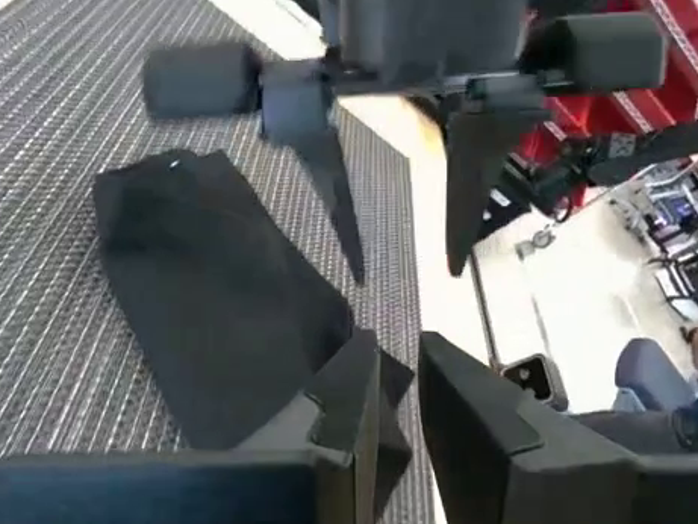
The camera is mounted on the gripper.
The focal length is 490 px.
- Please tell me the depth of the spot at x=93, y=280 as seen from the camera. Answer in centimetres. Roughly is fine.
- 24 cm
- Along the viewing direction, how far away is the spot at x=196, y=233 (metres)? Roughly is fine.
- 0.30 m
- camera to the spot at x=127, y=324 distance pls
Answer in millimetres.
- 245 mm
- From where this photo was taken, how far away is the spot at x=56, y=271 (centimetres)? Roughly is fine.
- 23 cm
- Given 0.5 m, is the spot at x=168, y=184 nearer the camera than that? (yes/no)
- yes
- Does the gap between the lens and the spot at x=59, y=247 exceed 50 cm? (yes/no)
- no
